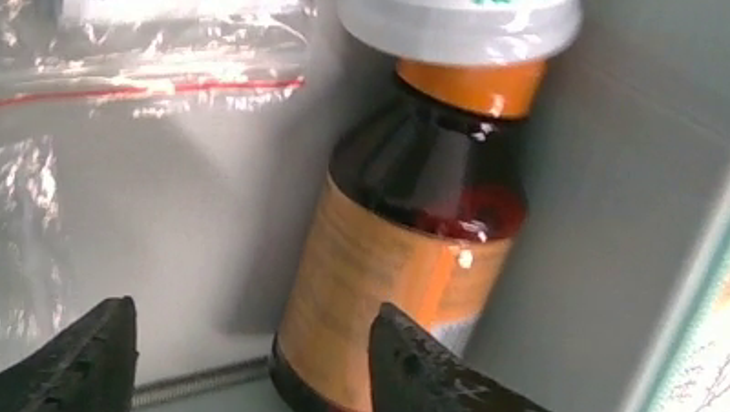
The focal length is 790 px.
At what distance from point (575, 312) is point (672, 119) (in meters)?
0.045

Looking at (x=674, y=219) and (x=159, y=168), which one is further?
(x=159, y=168)

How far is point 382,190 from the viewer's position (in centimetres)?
16.6

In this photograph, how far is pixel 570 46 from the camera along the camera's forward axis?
0.513 feet

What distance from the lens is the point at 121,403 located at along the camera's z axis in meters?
0.125

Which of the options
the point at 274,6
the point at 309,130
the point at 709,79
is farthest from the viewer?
the point at 309,130

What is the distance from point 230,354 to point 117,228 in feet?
0.182

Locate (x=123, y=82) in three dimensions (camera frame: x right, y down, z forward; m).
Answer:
(-0.048, -0.024, 0.151)

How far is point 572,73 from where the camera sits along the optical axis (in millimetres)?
158

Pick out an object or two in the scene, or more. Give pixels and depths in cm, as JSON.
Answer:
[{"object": "orange label", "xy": [404, 263], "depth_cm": 16.6}]

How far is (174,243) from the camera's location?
0.182 m

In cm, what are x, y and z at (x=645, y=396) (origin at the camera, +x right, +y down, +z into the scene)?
(5.4, 3.7, 16.0)

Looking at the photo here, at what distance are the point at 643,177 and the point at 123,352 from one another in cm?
9.7

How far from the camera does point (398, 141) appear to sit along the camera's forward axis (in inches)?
6.58

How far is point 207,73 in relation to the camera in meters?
0.161

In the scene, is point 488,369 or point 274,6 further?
point 488,369

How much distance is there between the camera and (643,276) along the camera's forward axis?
152mm
